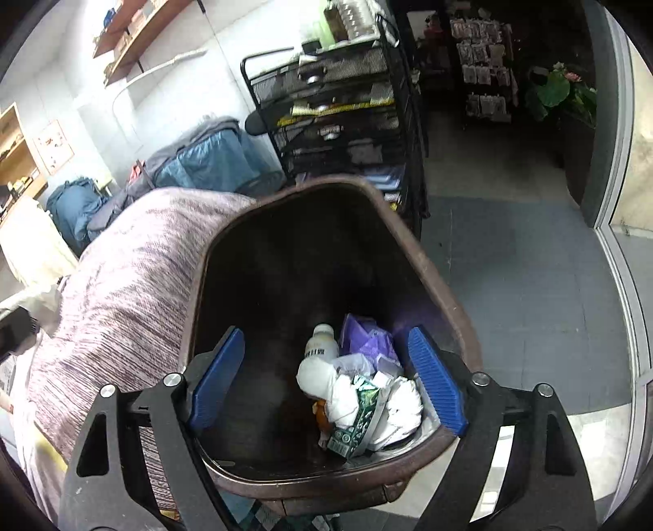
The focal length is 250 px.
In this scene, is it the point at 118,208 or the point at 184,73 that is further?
the point at 184,73

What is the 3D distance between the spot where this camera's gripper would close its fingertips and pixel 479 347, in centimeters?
8.6

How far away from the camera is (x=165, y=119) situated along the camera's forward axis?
1.20 metres

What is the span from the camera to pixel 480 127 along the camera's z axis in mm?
1821

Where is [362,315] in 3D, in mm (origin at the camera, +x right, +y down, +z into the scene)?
(60, 89, 432)

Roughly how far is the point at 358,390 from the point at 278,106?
2.009ft

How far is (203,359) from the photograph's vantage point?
0.08 metres

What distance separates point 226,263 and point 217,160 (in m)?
0.81

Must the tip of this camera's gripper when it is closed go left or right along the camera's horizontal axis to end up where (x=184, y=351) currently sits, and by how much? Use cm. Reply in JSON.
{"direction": "left", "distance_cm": 11.8}

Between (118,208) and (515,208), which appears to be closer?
(118,208)

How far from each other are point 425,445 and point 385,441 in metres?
0.26

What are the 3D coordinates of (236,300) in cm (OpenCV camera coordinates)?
(-11.2, 4.4, 29.2)

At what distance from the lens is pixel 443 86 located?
2130 mm

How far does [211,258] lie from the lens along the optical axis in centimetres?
26.3

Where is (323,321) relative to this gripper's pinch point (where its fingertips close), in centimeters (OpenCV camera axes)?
(-0.9, 7.1, 34.0)

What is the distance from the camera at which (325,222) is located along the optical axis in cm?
32.0

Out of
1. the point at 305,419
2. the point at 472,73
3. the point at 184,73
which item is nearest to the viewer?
the point at 305,419

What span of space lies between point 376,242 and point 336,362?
0.20 metres

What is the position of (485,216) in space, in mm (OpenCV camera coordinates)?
(787, -241, 1063)

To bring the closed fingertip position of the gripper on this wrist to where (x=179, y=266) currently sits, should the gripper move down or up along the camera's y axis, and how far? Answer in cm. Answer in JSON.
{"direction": "up", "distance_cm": 3.4}

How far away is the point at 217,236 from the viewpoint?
0.28 m

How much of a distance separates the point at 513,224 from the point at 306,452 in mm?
1241

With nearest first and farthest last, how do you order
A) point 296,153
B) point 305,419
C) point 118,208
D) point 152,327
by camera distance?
point 152,327
point 305,419
point 296,153
point 118,208

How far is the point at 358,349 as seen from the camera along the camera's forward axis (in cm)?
40.0

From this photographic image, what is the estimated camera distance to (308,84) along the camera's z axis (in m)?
0.45

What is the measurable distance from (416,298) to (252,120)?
98.7 cm

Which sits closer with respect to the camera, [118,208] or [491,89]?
[118,208]
